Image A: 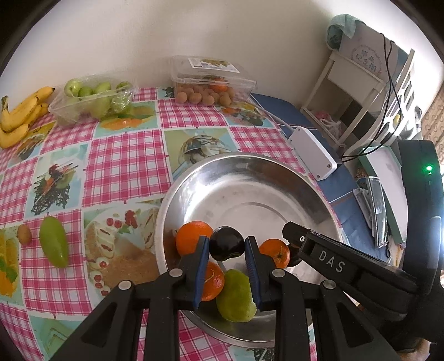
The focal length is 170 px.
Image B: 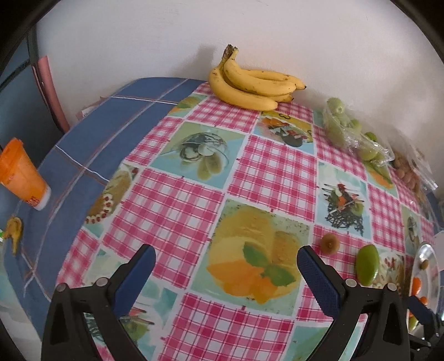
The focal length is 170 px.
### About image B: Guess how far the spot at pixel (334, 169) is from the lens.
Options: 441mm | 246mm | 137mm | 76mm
246mm

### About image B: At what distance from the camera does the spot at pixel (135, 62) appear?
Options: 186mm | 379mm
379mm

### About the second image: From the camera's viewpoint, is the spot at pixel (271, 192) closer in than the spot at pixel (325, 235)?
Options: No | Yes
No

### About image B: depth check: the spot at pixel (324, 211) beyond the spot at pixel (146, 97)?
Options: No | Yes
No

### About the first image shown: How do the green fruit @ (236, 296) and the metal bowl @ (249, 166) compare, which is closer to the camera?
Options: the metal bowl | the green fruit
the green fruit

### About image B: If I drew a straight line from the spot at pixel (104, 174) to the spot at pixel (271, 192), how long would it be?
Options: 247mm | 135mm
247mm

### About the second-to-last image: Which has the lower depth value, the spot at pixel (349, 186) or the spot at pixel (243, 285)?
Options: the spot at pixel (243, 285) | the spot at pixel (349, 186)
the spot at pixel (243, 285)

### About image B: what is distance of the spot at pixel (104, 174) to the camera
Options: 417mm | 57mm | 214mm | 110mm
214mm

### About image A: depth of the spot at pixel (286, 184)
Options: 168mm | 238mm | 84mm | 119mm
238mm

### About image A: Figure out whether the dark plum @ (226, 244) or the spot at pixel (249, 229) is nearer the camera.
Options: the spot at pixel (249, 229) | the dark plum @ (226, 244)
the dark plum @ (226, 244)

